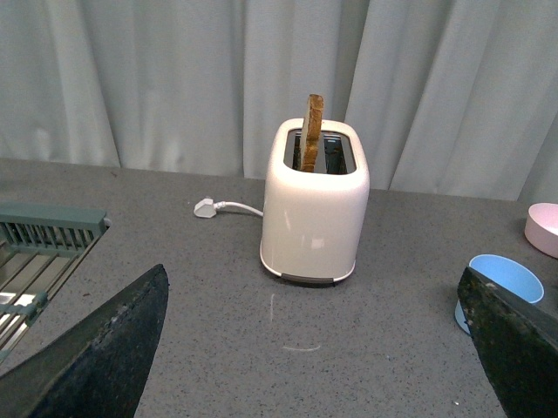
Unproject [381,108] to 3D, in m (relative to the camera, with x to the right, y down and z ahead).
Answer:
(0.184, -0.190, 0.622)

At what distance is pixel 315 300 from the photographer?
1.530 feet

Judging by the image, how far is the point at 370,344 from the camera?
41.4cm

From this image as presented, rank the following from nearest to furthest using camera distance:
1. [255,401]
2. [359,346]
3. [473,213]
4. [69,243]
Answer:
[255,401] < [359,346] < [69,243] < [473,213]

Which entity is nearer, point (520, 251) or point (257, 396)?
point (257, 396)

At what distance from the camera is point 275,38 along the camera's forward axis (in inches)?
22.97

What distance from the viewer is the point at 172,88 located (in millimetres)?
659

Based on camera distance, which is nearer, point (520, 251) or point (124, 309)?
point (124, 309)

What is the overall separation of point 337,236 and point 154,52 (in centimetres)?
48.0

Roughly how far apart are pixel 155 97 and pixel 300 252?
44.7cm

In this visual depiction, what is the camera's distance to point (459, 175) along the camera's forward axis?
0.702 m

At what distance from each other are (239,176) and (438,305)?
0.458 meters

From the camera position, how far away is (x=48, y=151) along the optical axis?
75.6 centimetres

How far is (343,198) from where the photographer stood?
40.2 centimetres

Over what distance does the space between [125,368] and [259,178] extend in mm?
671

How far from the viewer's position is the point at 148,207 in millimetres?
630

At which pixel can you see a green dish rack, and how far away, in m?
[44,252], 0.596 m

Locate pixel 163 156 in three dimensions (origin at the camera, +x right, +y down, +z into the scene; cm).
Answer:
(-24.7, -12.4, 74.5)
